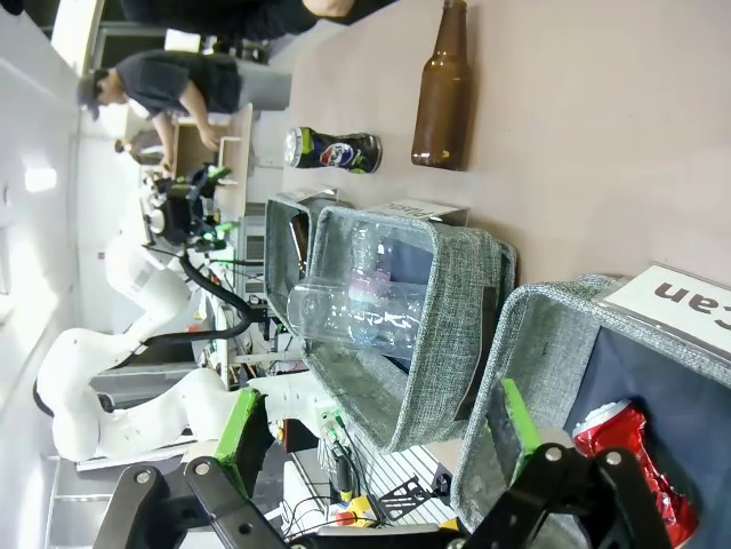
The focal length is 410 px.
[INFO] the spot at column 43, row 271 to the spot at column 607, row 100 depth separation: 2970 mm
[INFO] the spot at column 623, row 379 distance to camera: 266 mm
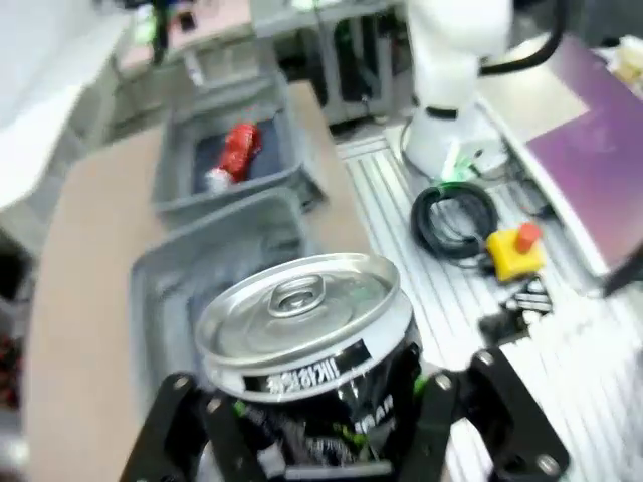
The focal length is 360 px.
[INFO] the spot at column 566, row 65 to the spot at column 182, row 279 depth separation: 223 mm
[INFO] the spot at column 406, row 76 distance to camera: 2215 mm
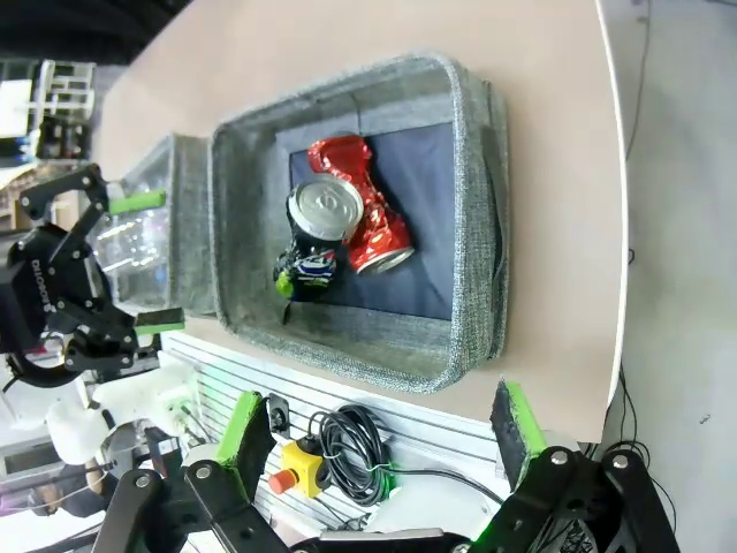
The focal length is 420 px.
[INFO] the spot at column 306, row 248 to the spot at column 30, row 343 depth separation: 135 mm
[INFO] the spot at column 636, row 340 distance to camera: 854 mm
